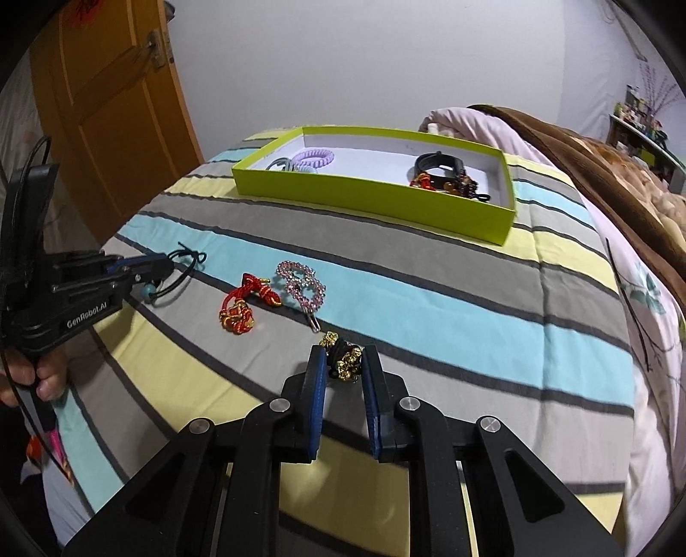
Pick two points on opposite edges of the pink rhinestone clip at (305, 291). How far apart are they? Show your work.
Physical size ≈ 1.9 cm
Edges: (295, 299), (320, 282)
Size in pixels = √((320 − 295)² + (299 − 282)²) = 30 px
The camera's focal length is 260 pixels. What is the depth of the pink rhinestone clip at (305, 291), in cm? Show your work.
Distance = focal length × physical size ÷ size in pixels = 260 × 1.9 ÷ 30 = 16.5 cm
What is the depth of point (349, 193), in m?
0.213
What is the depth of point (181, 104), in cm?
67.2
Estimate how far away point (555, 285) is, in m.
0.148
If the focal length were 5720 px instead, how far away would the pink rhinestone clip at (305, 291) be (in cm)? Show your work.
Distance = focal length × physical size ÷ size in pixels = 5720 × 1.9 ÷ 30 = 362.3 cm
